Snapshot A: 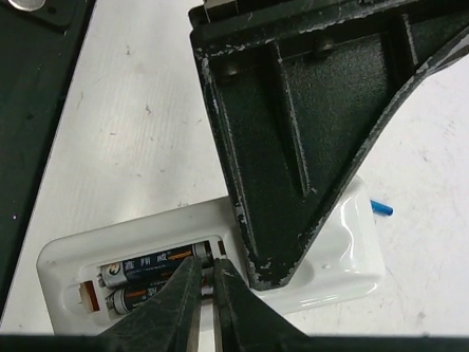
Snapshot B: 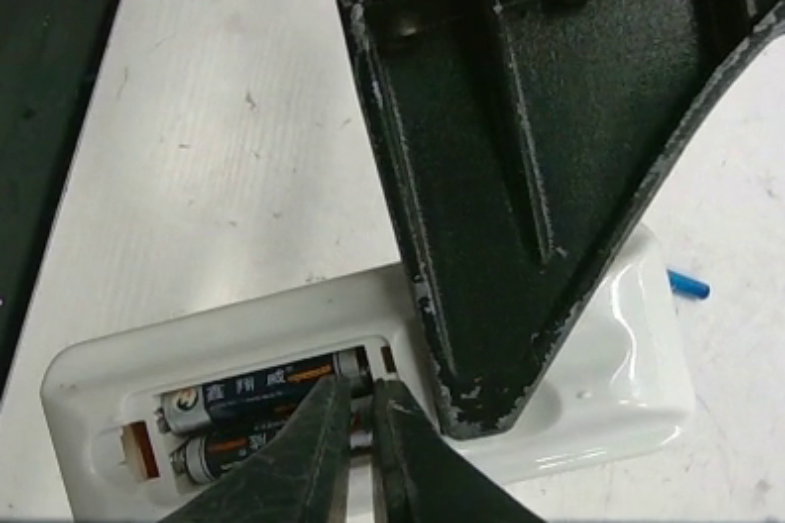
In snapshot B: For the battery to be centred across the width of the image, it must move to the right.
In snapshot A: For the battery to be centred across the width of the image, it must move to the right.
